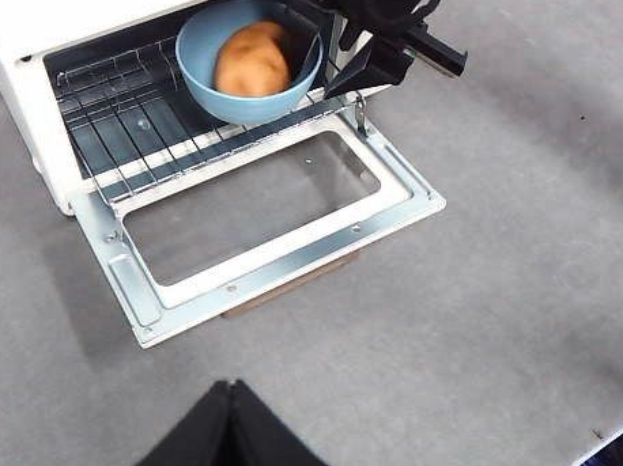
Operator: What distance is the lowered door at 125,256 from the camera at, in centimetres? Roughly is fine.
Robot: Around 51 centimetres
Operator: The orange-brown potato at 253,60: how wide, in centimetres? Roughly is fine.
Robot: Around 6 centimetres
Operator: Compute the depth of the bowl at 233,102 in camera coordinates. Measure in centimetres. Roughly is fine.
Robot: Around 50 centimetres
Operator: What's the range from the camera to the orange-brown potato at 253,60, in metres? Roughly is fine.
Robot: Around 0.51 metres
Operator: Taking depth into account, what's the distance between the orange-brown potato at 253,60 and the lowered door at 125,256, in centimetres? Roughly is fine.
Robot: Around 19 centimetres
